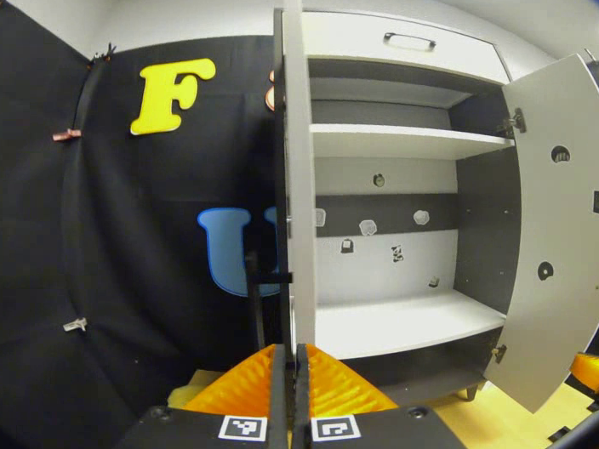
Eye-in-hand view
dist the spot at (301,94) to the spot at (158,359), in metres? Just about 0.74 m.
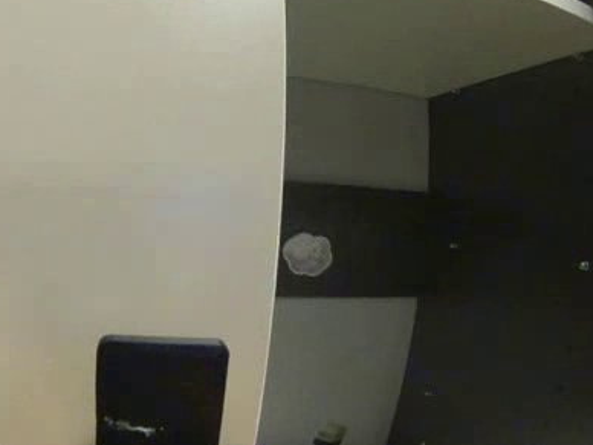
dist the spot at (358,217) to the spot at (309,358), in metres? Just about 0.17 m.
